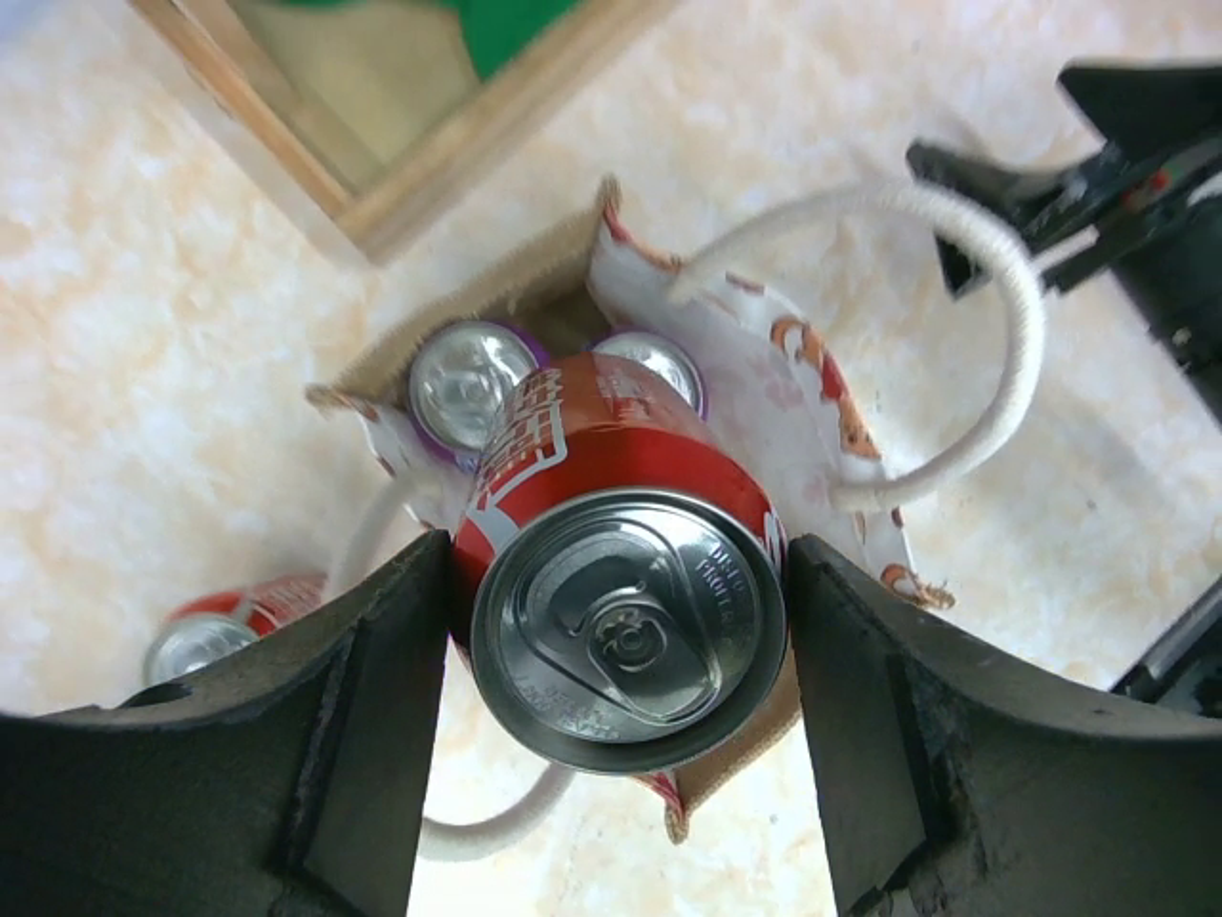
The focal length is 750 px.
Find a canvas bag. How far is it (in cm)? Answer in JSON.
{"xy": [753, 363], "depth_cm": 31.9}
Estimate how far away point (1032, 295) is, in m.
0.189
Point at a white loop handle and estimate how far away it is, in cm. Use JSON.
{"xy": [990, 243], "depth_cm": 18.8}
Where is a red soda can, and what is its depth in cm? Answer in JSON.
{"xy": [617, 545], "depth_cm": 12.5}
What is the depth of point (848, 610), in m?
0.105
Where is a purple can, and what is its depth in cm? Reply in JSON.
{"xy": [468, 367], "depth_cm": 30.3}
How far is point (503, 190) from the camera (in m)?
0.425
